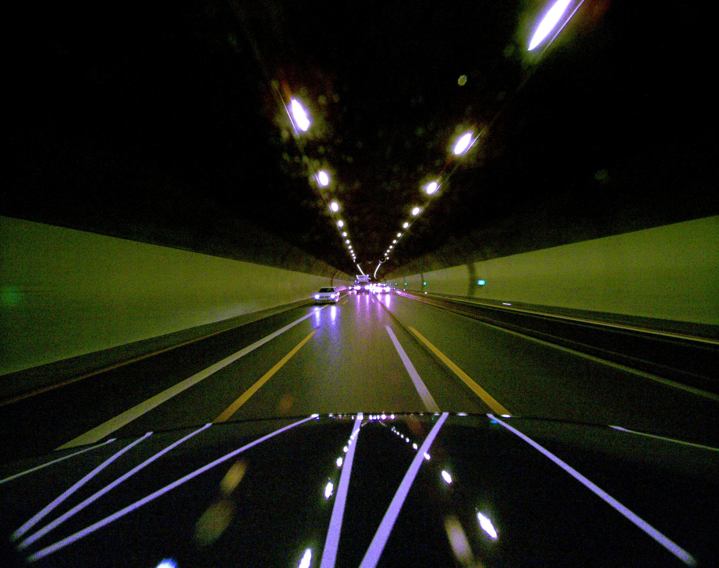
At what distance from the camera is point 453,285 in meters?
27.9

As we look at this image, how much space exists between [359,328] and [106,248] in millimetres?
7725

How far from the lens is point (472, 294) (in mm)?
22828

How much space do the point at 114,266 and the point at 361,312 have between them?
10.6 metres

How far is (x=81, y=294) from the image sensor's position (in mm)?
6258

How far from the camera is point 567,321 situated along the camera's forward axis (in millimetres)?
9788

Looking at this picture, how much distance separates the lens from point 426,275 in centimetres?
4007

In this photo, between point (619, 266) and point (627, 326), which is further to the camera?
point (619, 266)

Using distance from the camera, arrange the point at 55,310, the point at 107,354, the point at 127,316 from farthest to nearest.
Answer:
the point at 127,316
the point at 107,354
the point at 55,310

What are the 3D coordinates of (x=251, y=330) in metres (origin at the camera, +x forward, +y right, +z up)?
(10.04, -4.36, -1.73)

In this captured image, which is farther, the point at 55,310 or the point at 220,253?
the point at 220,253

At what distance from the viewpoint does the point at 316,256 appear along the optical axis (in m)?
28.7

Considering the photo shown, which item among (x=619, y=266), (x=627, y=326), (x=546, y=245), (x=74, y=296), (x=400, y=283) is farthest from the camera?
(x=400, y=283)

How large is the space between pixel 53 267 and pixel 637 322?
16363 mm

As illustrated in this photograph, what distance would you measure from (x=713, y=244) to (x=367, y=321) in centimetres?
1078

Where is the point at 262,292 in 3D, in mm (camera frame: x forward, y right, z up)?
(17165, -6687, -383)

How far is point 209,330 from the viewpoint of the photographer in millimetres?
9932

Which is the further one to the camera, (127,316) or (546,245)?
(546,245)

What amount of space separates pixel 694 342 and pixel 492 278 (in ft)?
44.0

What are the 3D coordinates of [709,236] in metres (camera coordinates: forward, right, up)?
(7.05, 9.75, 1.39)

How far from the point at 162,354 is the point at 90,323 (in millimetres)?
1887

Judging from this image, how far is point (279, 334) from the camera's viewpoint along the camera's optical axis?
8840mm

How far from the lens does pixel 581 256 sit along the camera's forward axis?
37.0 ft
